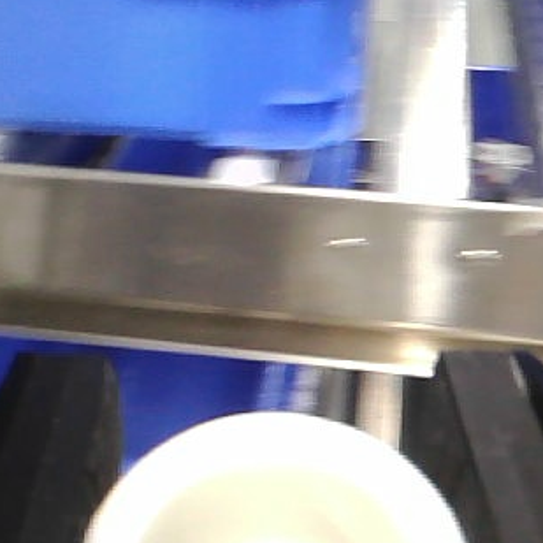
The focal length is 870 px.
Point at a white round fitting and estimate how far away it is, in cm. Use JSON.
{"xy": [280, 505], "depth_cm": 10.7}
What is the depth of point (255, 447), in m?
0.108
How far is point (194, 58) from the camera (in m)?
0.390
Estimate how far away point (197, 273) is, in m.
0.415
